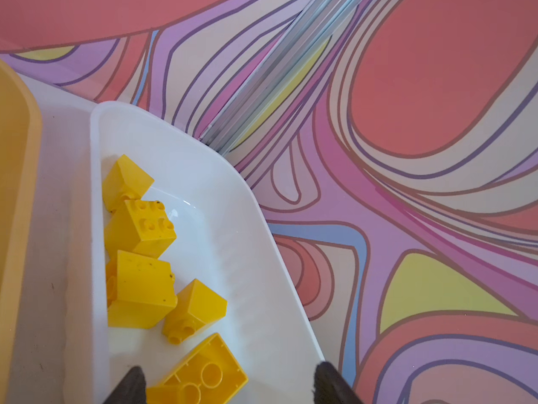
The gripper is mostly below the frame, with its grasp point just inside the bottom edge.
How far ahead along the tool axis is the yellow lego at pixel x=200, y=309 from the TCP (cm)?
roughly 9.0 cm
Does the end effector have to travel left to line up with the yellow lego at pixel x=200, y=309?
yes
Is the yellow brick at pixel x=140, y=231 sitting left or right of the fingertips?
left
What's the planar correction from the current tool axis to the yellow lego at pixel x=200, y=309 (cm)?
left 1.7 cm, then down 5.2 cm
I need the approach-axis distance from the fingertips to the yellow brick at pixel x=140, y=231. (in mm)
roughly 107 mm
